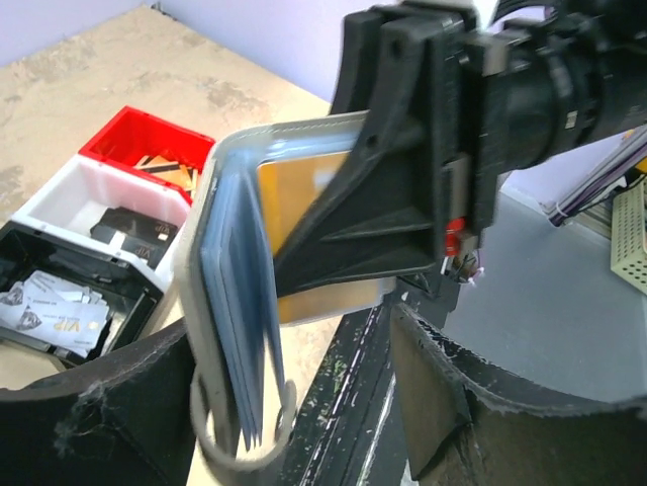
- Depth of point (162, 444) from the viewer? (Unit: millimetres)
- Approximately 92 millimetres.
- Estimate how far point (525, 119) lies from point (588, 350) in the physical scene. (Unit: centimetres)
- Approximately 69.4 centimetres.
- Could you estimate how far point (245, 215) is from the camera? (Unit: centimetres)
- Approximately 13.3 centimetres.
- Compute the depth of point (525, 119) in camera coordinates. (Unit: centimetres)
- Approximately 15.8 centimetres.
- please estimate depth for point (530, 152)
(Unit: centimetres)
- Approximately 16.9 centimetres.
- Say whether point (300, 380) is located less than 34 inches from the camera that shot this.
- Yes.
